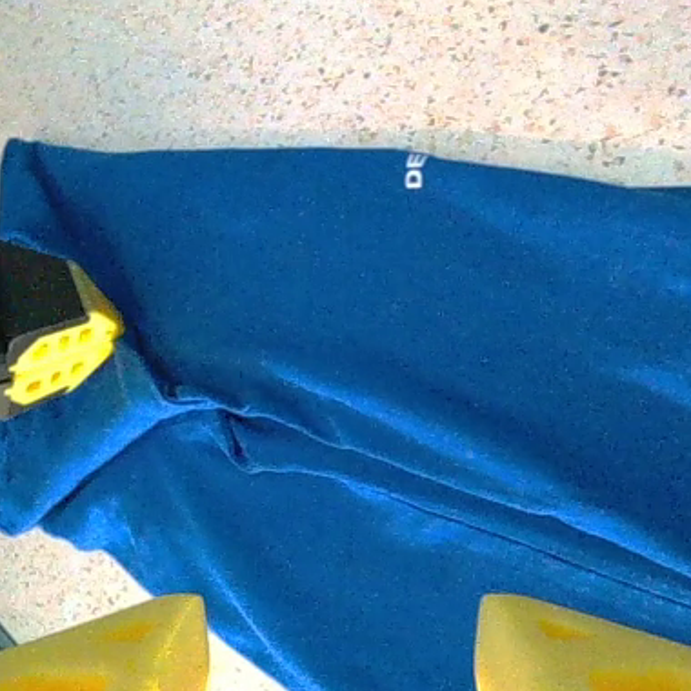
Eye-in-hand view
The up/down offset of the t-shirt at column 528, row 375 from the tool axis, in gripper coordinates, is 34 mm down.
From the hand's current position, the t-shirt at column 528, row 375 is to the right.
